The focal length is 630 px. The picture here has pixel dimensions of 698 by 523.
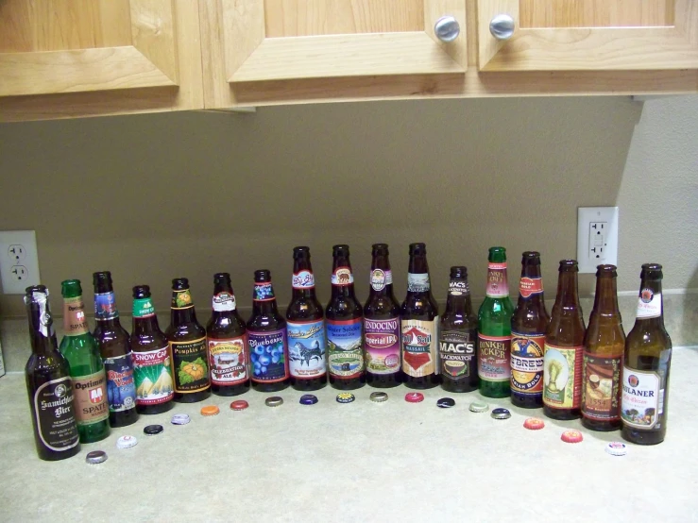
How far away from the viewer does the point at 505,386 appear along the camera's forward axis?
115cm

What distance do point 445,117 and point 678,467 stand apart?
2.48 ft

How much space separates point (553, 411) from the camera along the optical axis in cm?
105

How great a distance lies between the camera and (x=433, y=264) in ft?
4.38

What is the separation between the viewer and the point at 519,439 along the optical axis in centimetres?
99

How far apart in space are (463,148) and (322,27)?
0.50 metres

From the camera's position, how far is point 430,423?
1.06m

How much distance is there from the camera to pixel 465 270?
1.14 metres

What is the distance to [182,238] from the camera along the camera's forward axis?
1.35 m

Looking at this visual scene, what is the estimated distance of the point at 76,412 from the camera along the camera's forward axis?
1.03 metres

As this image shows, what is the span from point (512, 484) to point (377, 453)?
206 millimetres

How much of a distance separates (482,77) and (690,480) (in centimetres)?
62

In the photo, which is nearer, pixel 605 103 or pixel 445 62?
pixel 445 62

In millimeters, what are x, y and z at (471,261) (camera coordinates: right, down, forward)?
(258, 1, 1334)

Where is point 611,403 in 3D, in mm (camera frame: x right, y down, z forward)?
(408, 221, 986)

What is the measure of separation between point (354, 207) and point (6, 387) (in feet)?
2.68

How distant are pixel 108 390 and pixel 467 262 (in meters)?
0.74

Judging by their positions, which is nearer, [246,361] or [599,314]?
[599,314]

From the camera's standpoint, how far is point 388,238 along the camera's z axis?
4.37ft

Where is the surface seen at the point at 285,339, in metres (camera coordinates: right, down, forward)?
(-0.12, 0.15, 1.21)
